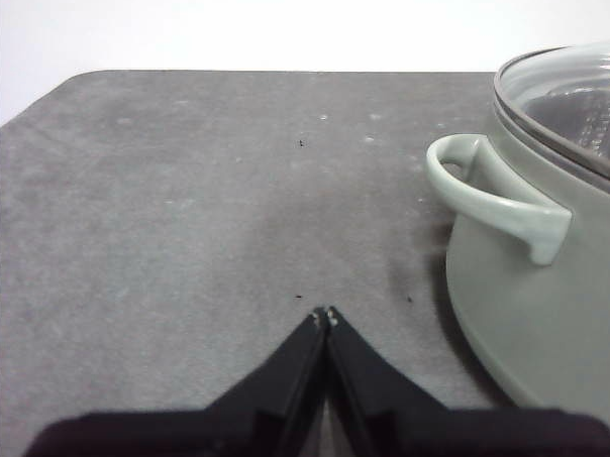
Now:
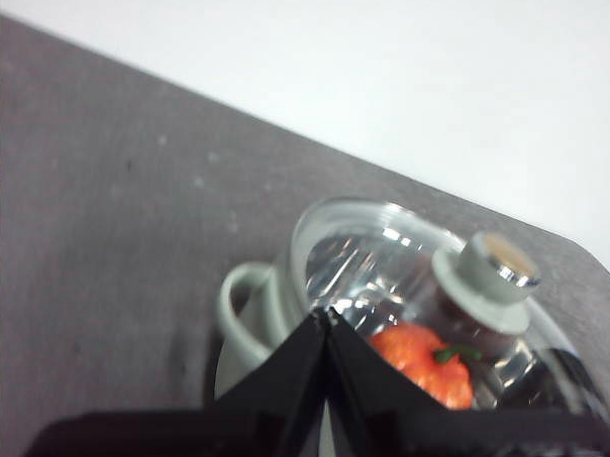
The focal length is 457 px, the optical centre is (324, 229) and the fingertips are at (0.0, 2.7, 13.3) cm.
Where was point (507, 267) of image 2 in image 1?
out of view
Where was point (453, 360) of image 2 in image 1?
out of view
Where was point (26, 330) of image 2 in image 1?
[250, 289]
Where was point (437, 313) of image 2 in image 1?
out of view
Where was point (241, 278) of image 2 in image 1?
[447, 149]
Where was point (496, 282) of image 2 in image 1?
out of view
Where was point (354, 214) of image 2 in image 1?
[557, 70]
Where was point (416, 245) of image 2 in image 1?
out of view
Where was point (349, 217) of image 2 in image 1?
[553, 77]
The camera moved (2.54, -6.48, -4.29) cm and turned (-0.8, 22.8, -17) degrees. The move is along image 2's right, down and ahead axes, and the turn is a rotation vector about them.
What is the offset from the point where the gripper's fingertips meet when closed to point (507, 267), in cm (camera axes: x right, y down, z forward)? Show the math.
In image 1: out of view, so can't triangulate
Depth by eye ≈ 26.8 cm
Right of the camera = (x - centre x) × depth / focal length = (507 - 324) × 26.8 / 457 = 10.7 cm
Down from the camera = (y - centre y) × depth / focal length = (267 - 229) × 26.8 / 457 = 2.2 cm
Offset = (right, down, depth) - fingertips = (10.7, 2.2, 26.8) - (0.0, 2.7, 13.3) = (10.7, -0.5, 13.5) cm
Between the fingers? no
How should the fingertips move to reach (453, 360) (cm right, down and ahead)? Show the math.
In image 1: out of view, so can't triangulate
Depth by eye ≈ 31.5 cm
Right of the camera = (x - centre x) × depth / focal length = (453 - 324) × 31.5 / 457 = 8.9 cm
Down from the camera = (y - centre y) × depth / focal length = (360 - 229) × 31.5 / 457 = 9.0 cm
Offset = (right, down, depth) - fingertips = (8.9, 9.0, 31.5) - (0.0, 2.7, 13.3) = (8.9, 6.3, 18.2) cm
Between the fingers? no
